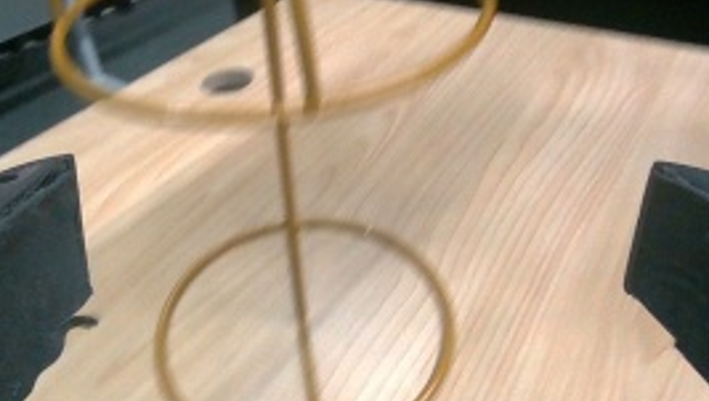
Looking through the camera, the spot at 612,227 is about 0.371 m away.
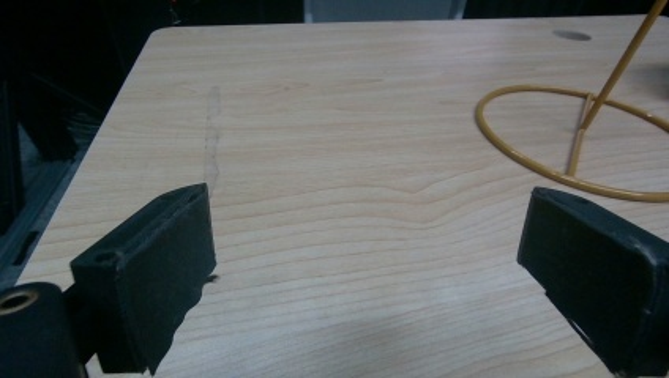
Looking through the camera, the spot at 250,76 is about 0.331 m away.
